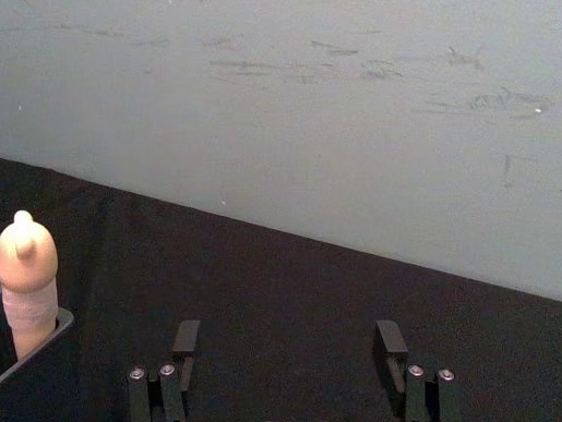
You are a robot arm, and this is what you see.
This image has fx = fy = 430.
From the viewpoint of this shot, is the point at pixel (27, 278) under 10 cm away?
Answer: no
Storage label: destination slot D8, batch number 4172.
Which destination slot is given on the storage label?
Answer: The destination slot given on the label is D8.
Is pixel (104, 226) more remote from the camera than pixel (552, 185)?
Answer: yes
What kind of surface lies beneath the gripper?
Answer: A plain black surface.
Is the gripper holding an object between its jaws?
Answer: No, the jaws are empty.
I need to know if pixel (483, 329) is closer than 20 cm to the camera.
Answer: no
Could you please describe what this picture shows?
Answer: The picture shows two dark gripper fingers over a black surface, with a scuffed grey wall behind and a beige, rounded object with a small knob on top standing at the left edge.
